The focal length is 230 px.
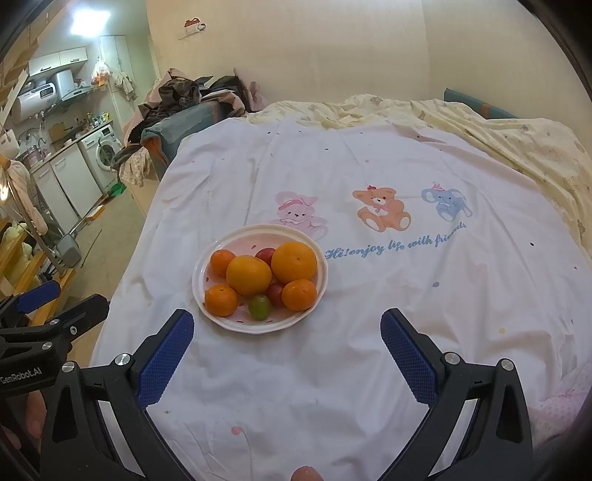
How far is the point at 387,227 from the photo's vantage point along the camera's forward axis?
14.81 inches

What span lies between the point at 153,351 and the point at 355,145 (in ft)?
2.333

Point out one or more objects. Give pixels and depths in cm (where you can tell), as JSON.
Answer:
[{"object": "yellow blanket", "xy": [518, 141]}, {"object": "pale pink plate", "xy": [259, 232], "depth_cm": 39.0}, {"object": "white sheet", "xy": [370, 155], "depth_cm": 57.3}]

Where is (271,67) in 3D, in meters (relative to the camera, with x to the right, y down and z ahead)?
(-0.112, -1.250, 1.232)

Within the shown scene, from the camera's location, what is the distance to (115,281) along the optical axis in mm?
1045

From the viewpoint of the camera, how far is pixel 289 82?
51.76 inches

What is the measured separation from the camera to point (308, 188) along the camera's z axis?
498 mm

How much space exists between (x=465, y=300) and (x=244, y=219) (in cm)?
40.7

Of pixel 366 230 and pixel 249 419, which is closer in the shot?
pixel 249 419

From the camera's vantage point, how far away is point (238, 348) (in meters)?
0.258

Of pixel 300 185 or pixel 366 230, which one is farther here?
pixel 300 185

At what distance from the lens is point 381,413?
16.7 cm

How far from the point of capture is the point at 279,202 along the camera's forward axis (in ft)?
1.564

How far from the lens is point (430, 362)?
0.062m

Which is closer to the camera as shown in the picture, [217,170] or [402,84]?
[217,170]

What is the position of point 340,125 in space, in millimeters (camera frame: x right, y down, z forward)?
(222, -503, 834)

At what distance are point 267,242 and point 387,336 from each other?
0.996ft

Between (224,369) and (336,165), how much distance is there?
1.689 feet
